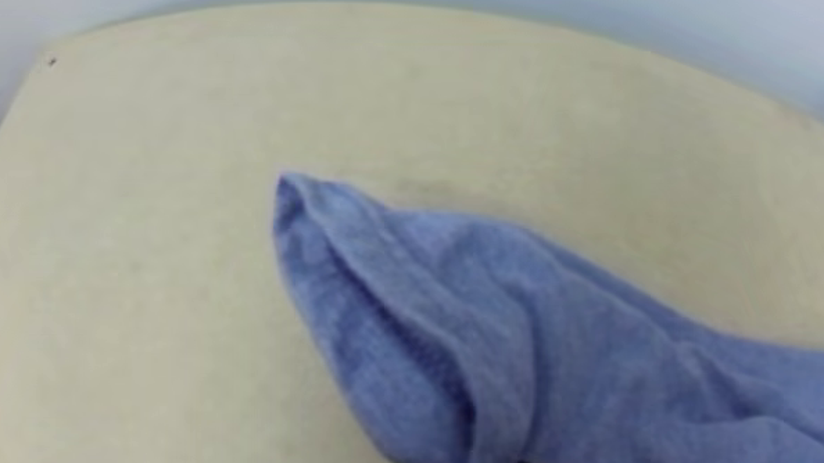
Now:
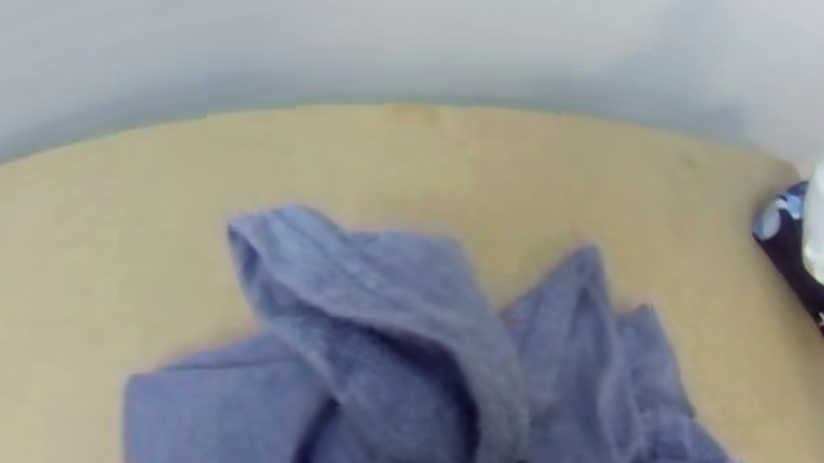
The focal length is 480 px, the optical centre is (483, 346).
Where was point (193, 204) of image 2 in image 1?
[621, 127]
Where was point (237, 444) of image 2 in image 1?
[701, 398]
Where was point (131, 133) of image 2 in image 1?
[527, 29]
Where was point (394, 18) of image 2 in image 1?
[792, 23]
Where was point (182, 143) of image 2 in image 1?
[593, 61]
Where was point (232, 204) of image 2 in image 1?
[662, 143]
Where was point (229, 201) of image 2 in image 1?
[658, 139]
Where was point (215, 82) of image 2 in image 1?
[620, 14]
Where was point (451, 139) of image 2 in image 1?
[821, 153]
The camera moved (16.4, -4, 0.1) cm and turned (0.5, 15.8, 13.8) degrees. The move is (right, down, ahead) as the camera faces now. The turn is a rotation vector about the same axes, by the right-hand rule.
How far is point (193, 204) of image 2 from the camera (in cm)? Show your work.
Match in image 1: (621, 127)
Lens distortion: too large to triangulate
Depth ≈ 25.7 cm
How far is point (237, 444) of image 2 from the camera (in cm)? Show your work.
Match in image 1: (701, 398)
Lens distortion: too large to triangulate
Depth ≈ 21.1 cm
